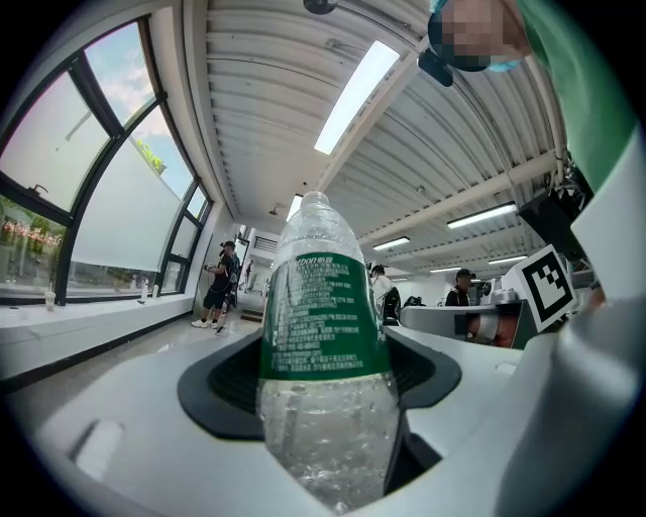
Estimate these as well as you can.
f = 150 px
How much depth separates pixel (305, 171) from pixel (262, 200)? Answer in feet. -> 3.6 feet
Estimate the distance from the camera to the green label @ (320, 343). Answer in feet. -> 0.2 feet
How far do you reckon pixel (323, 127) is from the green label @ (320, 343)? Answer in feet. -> 5.5 feet
